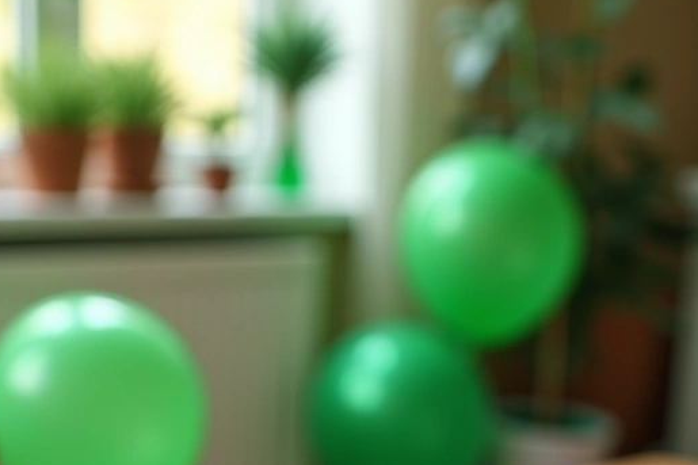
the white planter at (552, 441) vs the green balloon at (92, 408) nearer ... the green balloon
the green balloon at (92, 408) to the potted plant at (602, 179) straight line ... 1.12 m
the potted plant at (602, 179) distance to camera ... 2.80 m
